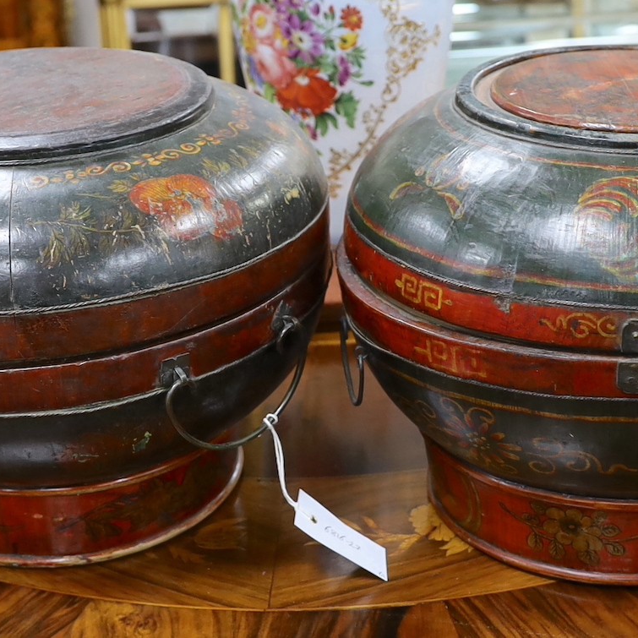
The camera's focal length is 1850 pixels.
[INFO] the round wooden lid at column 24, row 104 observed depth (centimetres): 113
